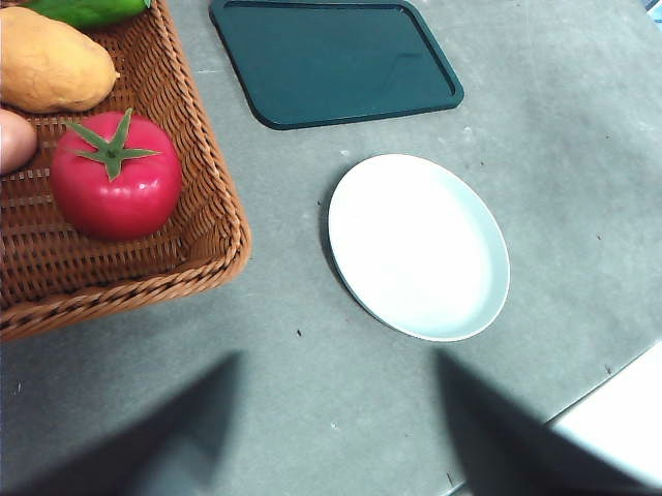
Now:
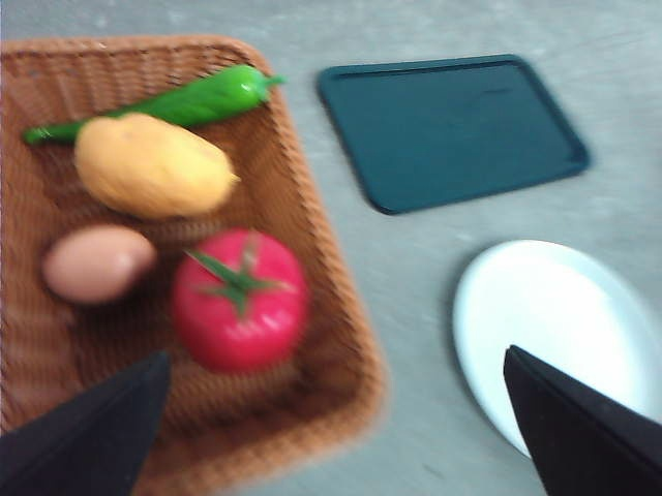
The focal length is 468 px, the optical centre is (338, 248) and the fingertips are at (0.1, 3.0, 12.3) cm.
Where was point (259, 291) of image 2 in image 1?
[132, 159]
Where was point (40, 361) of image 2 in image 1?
out of view
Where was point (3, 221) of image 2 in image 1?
out of view
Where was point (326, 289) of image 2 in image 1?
[203, 173]
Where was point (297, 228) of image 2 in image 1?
[179, 122]
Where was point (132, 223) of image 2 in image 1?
[17, 112]
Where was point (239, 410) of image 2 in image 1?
[121, 277]
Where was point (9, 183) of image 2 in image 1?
out of view
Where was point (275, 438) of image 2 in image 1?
[147, 282]
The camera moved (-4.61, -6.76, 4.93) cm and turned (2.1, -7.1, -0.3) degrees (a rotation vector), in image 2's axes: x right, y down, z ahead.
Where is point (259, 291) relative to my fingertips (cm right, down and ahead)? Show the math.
Match in image 1: (132, 159)
Lens distortion: small
With the camera's turn undone = (132, 159) rotated by (-2.1, 7.1, 0.3) degrees = (199, 179)
Shift in y = 179 − 291 = -112 px
Pixels from centre = 179 − 248 = -69 px
Depth = (focal length × move down − pixels from centre × move ahead) ÷ shift = (468 × (-6.76) − (-69) × 4.93) ÷ (-112) = (-3163.68 − (-340.17)) ÷ (-112) = -2823.51 ÷ (-112) = 25.2 cm
Right of the camera = (x − centre x) × depth ÷ focal length = (259 − 338) × 25.2 ÷ 468 = -4.3 cm
Down from the camera = (y − centre y) × depth ÷ focal length = (291 − 248) × 25.2 ÷ 468 = 2.3 cm
Offset = (right, down, depth) − fingertips = (-4.3, 2.3, 25.2) − (0.1, 3.0, 12.3) = (-4.4, -0.7, 12.9) cm
Between the fingers? no
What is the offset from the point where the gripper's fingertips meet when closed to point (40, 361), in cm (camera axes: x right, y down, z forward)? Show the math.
Match in image 1: out of view, so can't triangulate
Depth by eye ≈ 25.4 cm
Right of the camera ≈ -16.0 cm
Down from the camera ≈ 6.1 cm
Offset = (right, down, depth) − fingertips = (-16.0, 6.1, 25.4) − (0.1, 3.0, 12.3) = (-16.1, 3.1, 13.1) cm
Between the fingers? no
